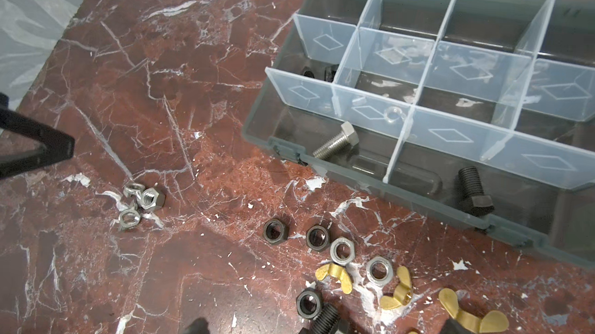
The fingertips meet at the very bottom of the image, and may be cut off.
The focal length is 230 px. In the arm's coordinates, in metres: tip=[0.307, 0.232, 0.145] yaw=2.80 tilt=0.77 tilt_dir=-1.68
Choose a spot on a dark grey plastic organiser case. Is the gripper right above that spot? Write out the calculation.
Dark grey plastic organiser case: at (558, 236)
Going straight down, the gripper lands at: (350, 295)
Error right in the picture ≈ 0.175 m
Error up in the picture ≈ 0.046 m
Picture right, in the arm's axes = (cos(yaw), sin(yaw)) = (cos(2.80), sin(2.80)) = (-0.942, 0.335)
Picture up, in the arm's axes = (-sin(yaw), cos(yaw)) = (-0.335, -0.942)
Move = error right × picture right + error up × picture up = 0.175 × (-0.942, 0.335) + 0.046 × (-0.335, -0.942) = (-0.180, 0.015) m
Target = tip + move = (0.307, 0.232) + (-0.180, 0.015) = (0.127, 0.247) m
Length of the move = √((-0.180)² + 0.015²) = 0.181 m
Lined up (within 0.02 m)? 0.181 ≥ 0.02, so no
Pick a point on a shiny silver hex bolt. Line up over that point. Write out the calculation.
Shiny silver hex bolt: at (336, 141)
Going straight down, the gripper lands at: (350, 295)
Error right in the picture ≈ -0.007 m
Error up in the picture ≈ 0.141 m
Picture right, in the arm's axes = (cos(yaw), sin(yaw)) = (cos(2.80), sin(2.80)) = (-0.942, 0.335)
Picture up, in the arm's axes = (-sin(yaw), cos(yaw)) = (-0.335, -0.942)
Move = error right × picture right + error up × picture up = -0.007 × (-0.942, 0.335) + 0.141 × (-0.335, -0.942) = (-0.041, -0.135) m
Target = tip + move = (0.307, 0.232) + (-0.041, -0.135) = (0.266, 0.097) m
Length of the move = √((-0.041)² + (-0.135)²) = 0.141 m
Lined up before moving (within 0.02 m)? 0.141 ≥ 0.02, so no
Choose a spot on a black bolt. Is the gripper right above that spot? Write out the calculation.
Black bolt: at (473, 189)
Going straight down, the gripper lands at: (350, 295)
Error right in the picture ≈ 0.113 m
Error up in the picture ≈ 0.084 m
Picture right, in the arm's axes = (cos(yaw), sin(yaw)) = (cos(2.80), sin(2.80)) = (-0.942, 0.335)
Picture up, in the arm's axes = (-sin(yaw), cos(yaw)) = (-0.335, -0.942)
Move = error right × picture right + error up × picture up = 0.113 × (-0.942, 0.335) + 0.084 × (-0.335, -0.942) = (-0.135, -0.041) m
Target = tip + move = (0.307, 0.232) + (-0.135, -0.041) = (0.172, 0.191) m
Length of the move = √((-0.135)² + (-0.041)²) = 0.141 m
Lined up (within 0.02 m)? 0.141 ≥ 0.02, so no
